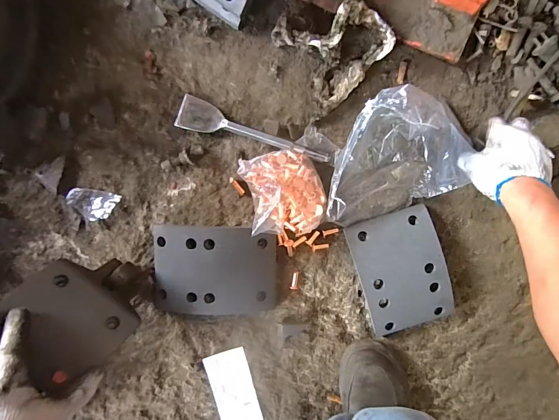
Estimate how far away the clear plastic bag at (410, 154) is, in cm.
51.1
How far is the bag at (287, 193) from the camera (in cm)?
51.5
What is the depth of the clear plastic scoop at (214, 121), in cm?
52.1
